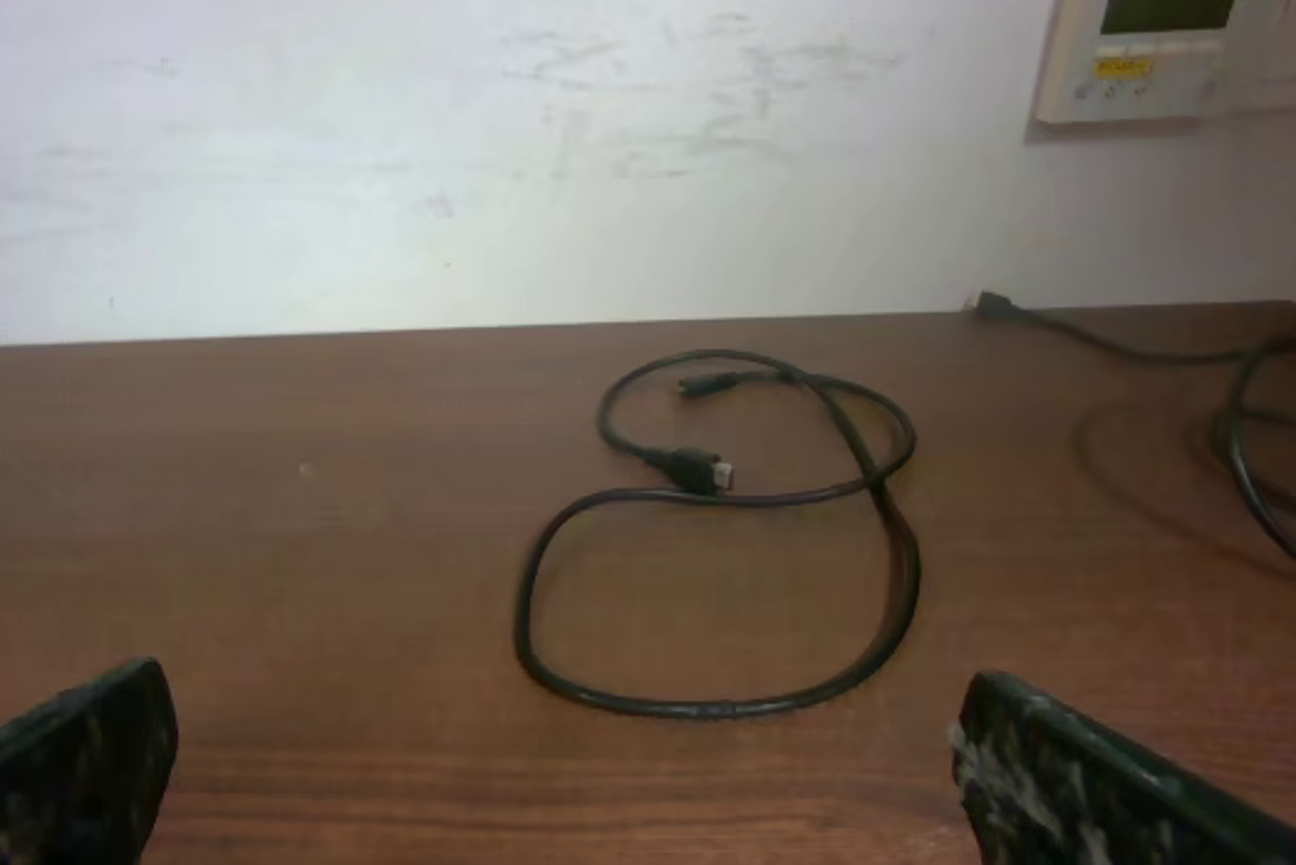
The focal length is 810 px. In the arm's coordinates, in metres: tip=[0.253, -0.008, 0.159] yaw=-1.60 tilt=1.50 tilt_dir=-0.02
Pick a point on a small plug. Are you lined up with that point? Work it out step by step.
Small plug: at (695, 467)
Spot straight below the gripper: below the picture
Error right in the picture ≈ 0.055 m
Error up in the picture ≈ 0.293 m
Picture right, in the arm's axes = (cos(yaw), sin(yaw)) = (cos(-1.60), sin(-1.60)) = (-0.029, -1.000)
Picture up, in the arm's axes = (-sin(yaw), cos(yaw)) = (1.000, -0.029)
Move = error right · picture right + error up · picture up = 0.055 · (-0.029, -1.000) + 0.293 · (1.000, -0.029) = (0.291, -0.063) m
Goal = tip + move = (0.253, -0.008) + (0.291, -0.063) = (0.544, -0.071) m
Distance to move = √(0.291² + (-0.063)²) = 0.298 m
Lined up (within 0.02 m)? 0.298 ≥ 0.02, so no
